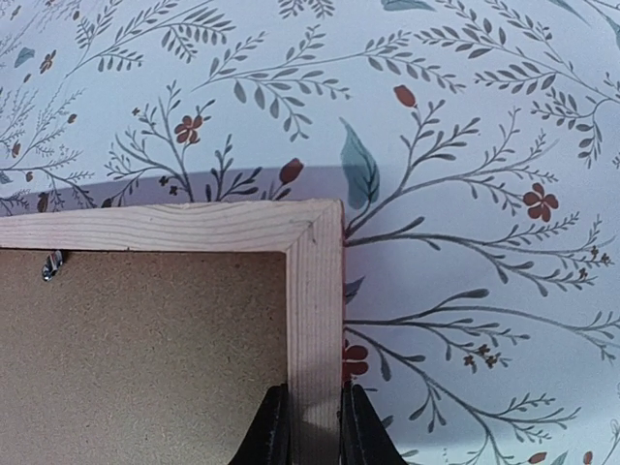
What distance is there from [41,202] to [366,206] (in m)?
0.17

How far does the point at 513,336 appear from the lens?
9.8cm

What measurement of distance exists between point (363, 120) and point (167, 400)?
0.13 metres

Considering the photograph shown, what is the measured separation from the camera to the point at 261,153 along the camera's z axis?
11.7 centimetres

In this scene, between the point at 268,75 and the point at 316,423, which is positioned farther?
the point at 268,75

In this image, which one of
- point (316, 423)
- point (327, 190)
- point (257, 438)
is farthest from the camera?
point (327, 190)

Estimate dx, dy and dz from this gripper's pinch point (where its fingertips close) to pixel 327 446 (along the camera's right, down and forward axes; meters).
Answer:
(0.003, 0.012, -0.009)

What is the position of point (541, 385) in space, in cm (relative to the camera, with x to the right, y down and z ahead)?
(8.6, 5.8, 9.4)

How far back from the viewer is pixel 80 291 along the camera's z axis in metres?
0.12

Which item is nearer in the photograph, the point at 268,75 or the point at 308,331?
the point at 308,331

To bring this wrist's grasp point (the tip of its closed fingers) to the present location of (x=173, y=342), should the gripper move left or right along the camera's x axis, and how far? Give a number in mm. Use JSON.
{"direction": "left", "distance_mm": 51}

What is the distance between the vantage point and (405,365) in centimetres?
10.3

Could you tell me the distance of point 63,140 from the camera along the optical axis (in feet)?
0.44

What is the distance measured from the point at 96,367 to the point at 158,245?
71mm

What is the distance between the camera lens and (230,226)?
0.10m

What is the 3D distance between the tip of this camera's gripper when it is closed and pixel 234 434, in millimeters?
38

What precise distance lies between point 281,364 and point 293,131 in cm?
8.1

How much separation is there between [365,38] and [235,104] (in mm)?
58

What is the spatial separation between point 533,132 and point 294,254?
3.92 inches

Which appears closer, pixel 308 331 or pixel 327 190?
pixel 308 331

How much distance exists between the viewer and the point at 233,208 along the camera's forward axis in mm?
95

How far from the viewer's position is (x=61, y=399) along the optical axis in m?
0.12

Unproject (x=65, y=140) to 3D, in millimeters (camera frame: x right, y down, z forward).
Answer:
(-129, -47, 135)

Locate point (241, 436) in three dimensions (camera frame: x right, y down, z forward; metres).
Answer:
(-0.026, 0.075, 0.103)

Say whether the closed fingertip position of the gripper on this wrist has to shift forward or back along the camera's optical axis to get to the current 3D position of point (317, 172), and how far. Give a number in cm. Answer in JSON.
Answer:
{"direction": "forward", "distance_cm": 2.0}

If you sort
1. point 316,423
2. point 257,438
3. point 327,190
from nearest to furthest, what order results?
point 257,438 → point 316,423 → point 327,190

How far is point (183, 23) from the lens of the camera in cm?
13.0
